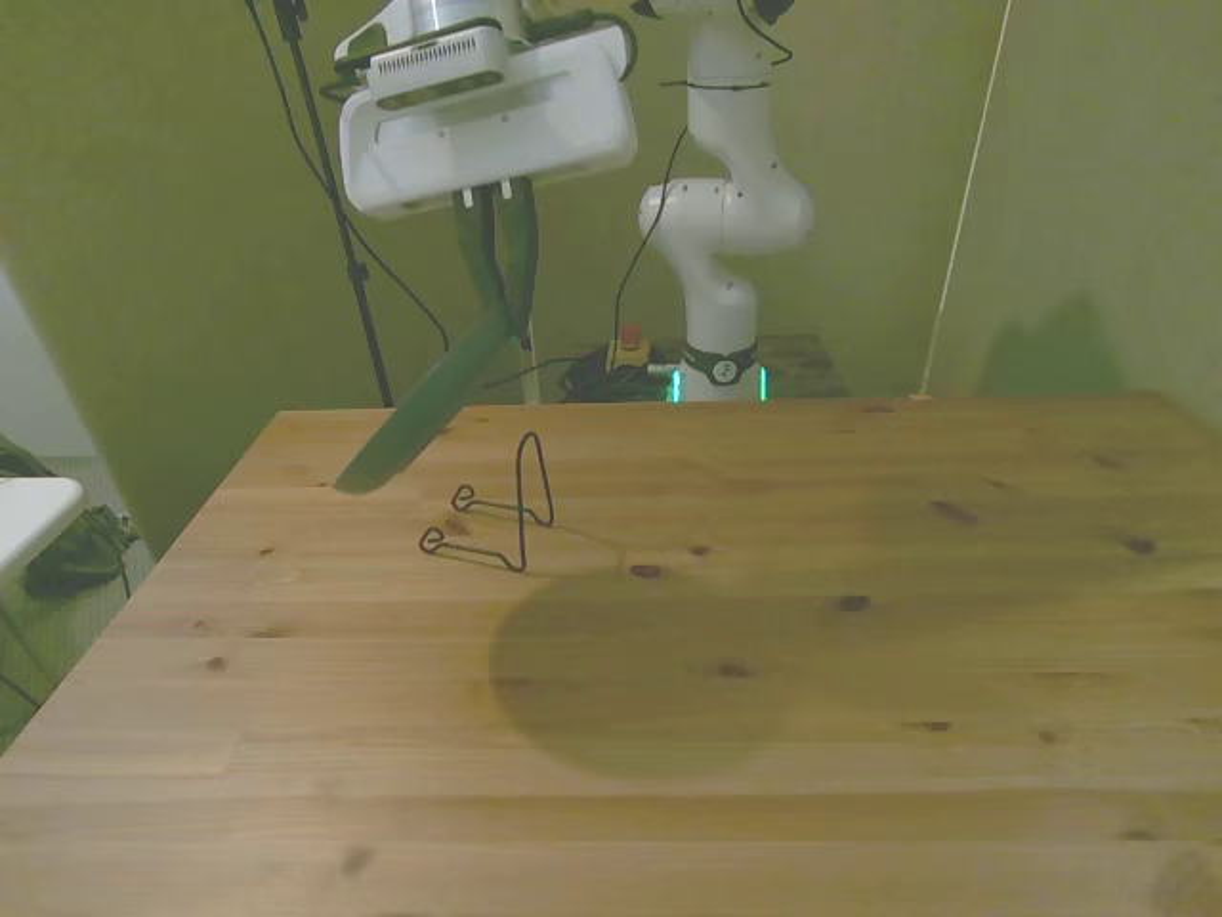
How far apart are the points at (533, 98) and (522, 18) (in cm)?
5.2
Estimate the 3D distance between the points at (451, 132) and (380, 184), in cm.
6.0
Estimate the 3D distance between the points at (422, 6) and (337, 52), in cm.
7.1
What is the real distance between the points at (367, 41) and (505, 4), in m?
0.093
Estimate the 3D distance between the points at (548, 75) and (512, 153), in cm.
5.2
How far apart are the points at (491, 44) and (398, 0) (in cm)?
6.2
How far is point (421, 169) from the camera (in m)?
0.488
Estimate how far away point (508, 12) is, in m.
0.458
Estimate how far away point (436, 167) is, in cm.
48.5
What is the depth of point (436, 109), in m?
0.484
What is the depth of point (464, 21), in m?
0.447
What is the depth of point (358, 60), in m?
0.477
